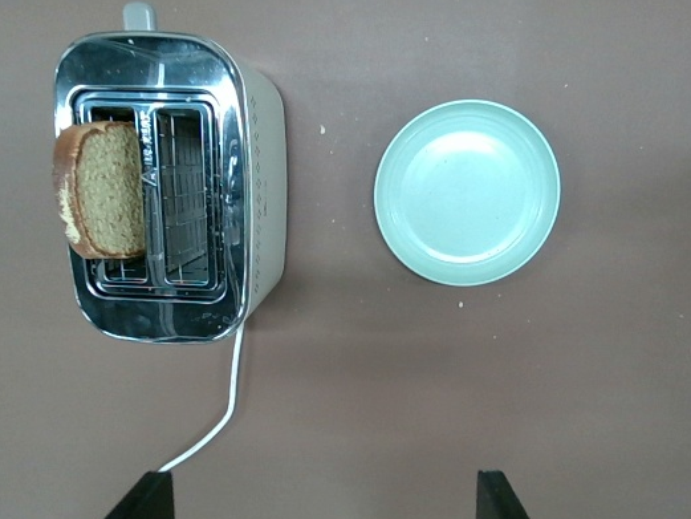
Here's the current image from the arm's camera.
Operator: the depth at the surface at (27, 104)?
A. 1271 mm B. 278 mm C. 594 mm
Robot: C
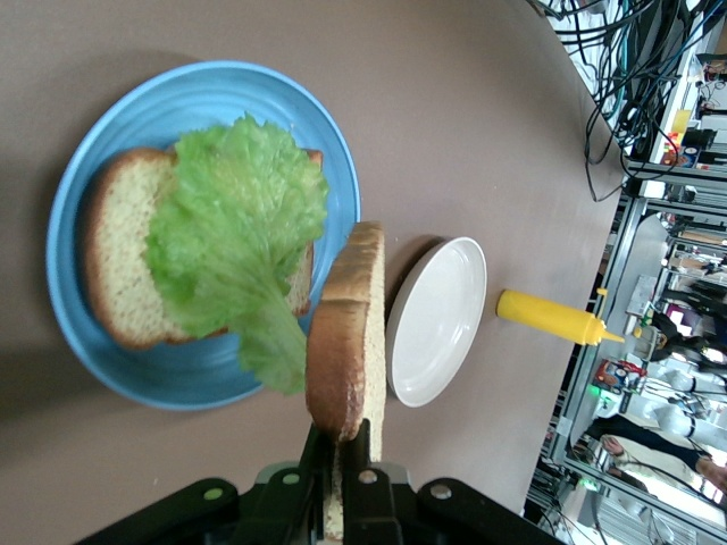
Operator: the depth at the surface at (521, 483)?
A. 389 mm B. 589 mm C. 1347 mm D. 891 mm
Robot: C
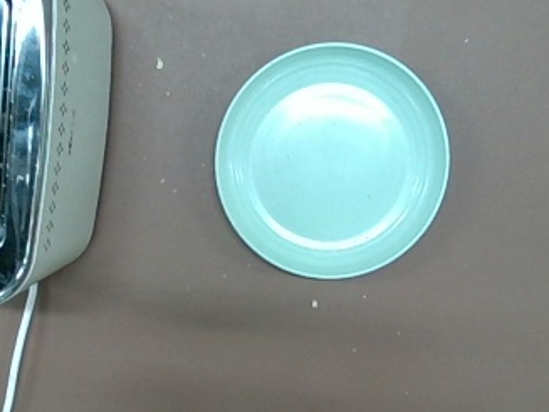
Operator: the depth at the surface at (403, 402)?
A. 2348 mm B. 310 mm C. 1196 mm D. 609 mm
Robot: D
